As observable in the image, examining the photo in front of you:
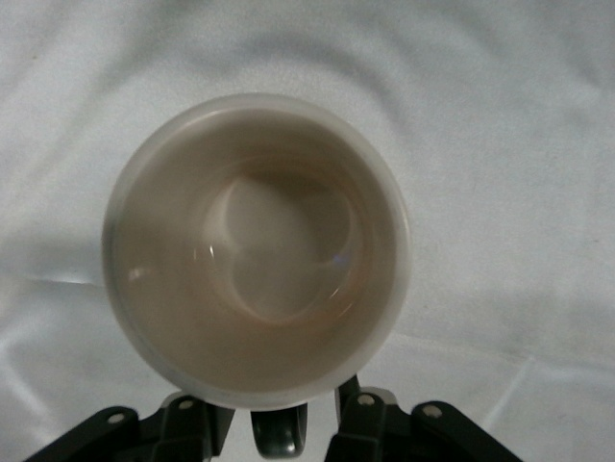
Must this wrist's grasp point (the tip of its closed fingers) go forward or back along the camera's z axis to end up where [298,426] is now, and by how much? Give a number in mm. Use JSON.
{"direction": "back", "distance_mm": 28}

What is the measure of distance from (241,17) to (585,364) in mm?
239

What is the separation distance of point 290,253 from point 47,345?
0.138 m

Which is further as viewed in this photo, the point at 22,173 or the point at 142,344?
the point at 22,173

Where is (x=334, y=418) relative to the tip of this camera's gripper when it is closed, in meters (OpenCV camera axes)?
(0.024, 0.038, 0.031)

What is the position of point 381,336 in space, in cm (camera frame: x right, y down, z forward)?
(3.4, 4.8, 17.3)

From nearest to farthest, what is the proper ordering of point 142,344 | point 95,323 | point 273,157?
point 142,344 < point 273,157 < point 95,323

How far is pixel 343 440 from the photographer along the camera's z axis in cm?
9.0

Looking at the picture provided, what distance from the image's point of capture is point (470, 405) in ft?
0.609

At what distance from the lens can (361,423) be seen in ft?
0.340

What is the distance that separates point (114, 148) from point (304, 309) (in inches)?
4.86

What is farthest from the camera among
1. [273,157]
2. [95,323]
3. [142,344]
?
[95,323]

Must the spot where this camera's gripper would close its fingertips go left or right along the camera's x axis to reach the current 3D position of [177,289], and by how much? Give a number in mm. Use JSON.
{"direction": "left", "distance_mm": 40}

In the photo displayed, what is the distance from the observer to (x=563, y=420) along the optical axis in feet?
0.594

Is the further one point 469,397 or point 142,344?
point 469,397

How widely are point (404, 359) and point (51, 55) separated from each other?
9.11 inches

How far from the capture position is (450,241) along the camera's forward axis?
181 millimetres

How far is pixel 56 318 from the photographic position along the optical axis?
19.2cm

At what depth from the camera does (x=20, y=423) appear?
0.189 meters

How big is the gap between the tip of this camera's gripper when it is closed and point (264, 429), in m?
0.033

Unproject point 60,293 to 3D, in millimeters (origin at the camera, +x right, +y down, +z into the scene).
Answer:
(-130, 32, 192)

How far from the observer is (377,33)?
0.175 m

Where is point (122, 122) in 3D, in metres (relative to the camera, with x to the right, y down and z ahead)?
(-0.093, -0.055, 0.184)

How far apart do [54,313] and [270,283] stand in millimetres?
117

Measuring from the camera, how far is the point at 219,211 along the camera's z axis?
0.171m

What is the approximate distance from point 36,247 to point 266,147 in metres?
0.132

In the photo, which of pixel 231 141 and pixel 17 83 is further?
pixel 17 83
